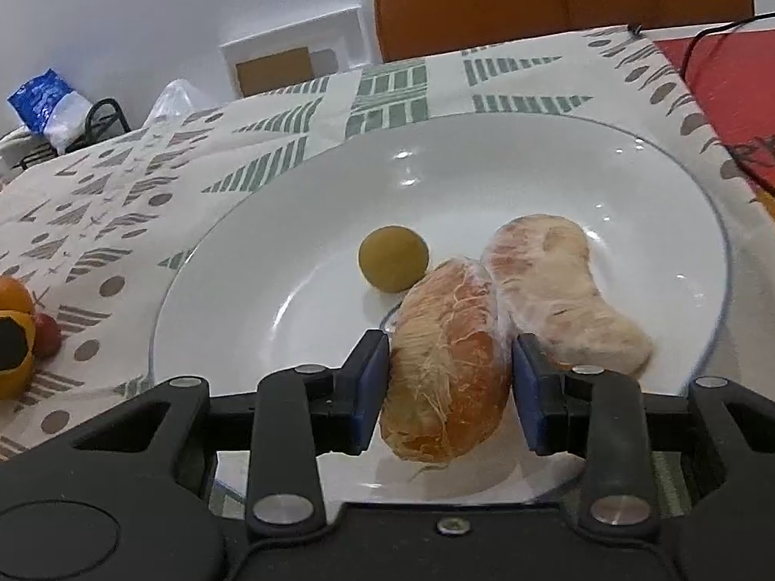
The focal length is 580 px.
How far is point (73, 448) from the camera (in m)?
0.060
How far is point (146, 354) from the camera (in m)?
0.237
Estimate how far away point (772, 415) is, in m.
0.074
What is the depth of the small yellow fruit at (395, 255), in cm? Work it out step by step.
Actual size ≈ 2.9 cm
Opposite edges: (368, 283), (417, 234)
Size in pixels = sqrt((417 - 368)^2 + (283 - 234)^2) = 69 px
Distance from the camera = focal length * actual size / size in pixels = 580 * 2.9 / 69 = 24.4 cm
